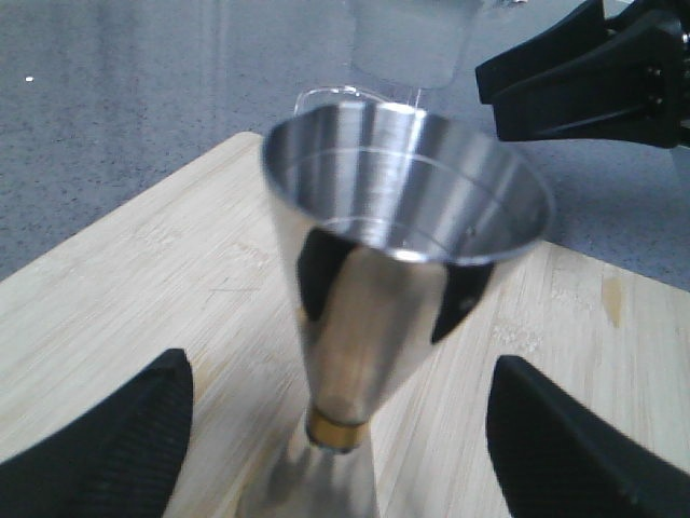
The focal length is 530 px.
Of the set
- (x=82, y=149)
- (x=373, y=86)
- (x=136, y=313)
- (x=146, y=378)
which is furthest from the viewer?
(x=373, y=86)

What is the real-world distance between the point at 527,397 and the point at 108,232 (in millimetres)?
197

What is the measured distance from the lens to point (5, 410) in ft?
0.53

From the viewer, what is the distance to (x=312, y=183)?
97 mm

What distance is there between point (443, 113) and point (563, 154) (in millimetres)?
104

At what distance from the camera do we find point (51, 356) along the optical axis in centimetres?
18.0

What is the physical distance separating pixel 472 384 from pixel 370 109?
0.14m

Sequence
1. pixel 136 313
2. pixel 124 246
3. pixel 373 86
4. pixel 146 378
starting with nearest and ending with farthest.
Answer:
1. pixel 146 378
2. pixel 136 313
3. pixel 124 246
4. pixel 373 86

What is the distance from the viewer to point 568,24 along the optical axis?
0.28 m

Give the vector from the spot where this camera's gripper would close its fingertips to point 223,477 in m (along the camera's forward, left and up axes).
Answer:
(0.041, 0.035, -0.037)

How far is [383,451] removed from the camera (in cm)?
17.3

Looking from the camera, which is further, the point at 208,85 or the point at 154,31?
the point at 154,31

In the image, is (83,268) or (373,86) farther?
(373,86)

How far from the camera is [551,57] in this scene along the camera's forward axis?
0.29 meters

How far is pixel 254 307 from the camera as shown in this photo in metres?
0.21

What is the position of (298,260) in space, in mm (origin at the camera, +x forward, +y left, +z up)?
(76, 7, -3)

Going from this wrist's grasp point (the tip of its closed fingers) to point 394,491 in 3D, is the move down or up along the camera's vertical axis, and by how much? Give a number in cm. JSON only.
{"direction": "down", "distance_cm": 4.4}

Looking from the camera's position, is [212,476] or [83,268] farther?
[83,268]

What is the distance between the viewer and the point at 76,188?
286 mm

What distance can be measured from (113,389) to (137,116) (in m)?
0.24

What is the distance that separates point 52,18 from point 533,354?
484 mm

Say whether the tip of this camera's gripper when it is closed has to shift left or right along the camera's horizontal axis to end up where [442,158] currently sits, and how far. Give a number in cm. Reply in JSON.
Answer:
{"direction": "right", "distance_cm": 1.8}

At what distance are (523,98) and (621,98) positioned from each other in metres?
0.04

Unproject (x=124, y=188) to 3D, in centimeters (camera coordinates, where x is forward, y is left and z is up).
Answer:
(29.3, 12.1, 2.7)

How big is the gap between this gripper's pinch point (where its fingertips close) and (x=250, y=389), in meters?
0.08

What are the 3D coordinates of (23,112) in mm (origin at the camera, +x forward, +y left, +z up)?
(339, 204, 79)

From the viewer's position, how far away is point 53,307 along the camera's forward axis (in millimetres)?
197
